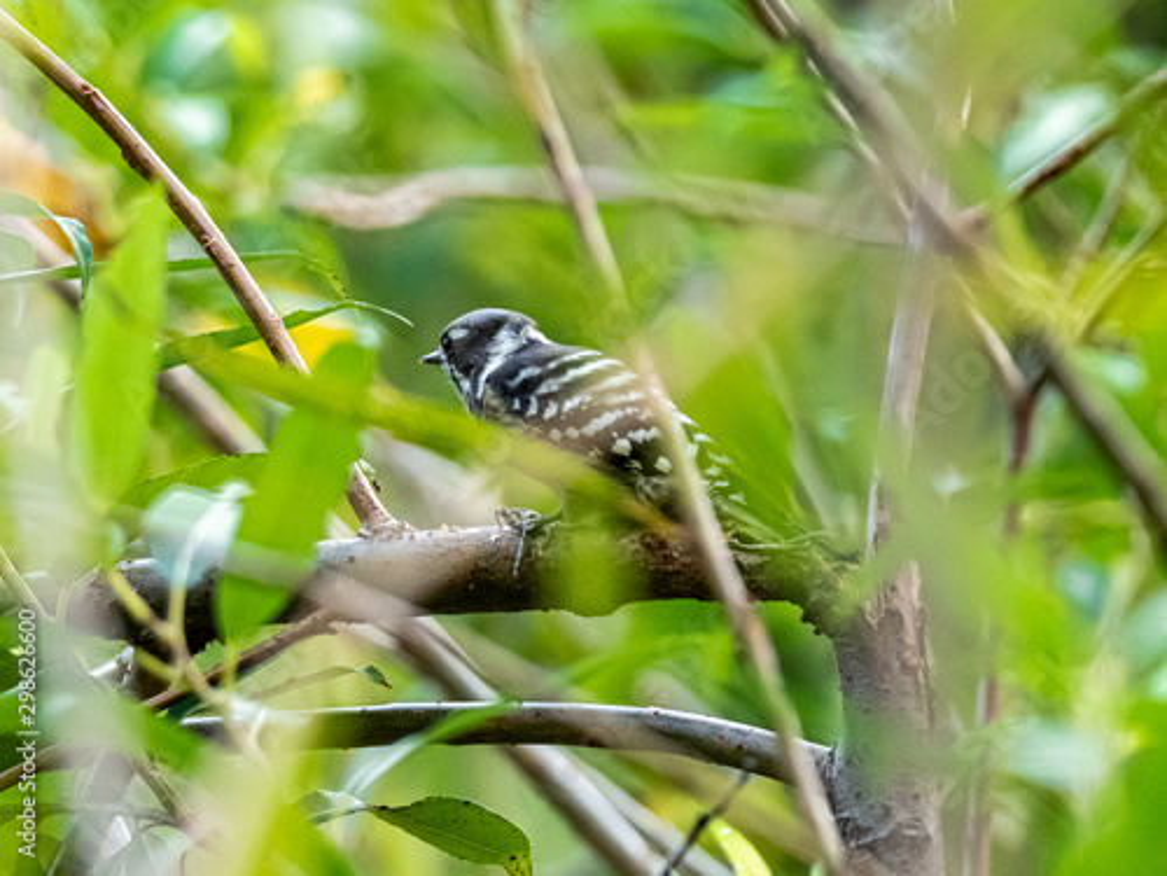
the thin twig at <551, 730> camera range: 53.0 cm
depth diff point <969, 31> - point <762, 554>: -16.2 cm
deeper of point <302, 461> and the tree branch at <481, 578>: the tree branch at <481, 578>
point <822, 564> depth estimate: 52.5 cm
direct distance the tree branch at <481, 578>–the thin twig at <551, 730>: 5.5 cm
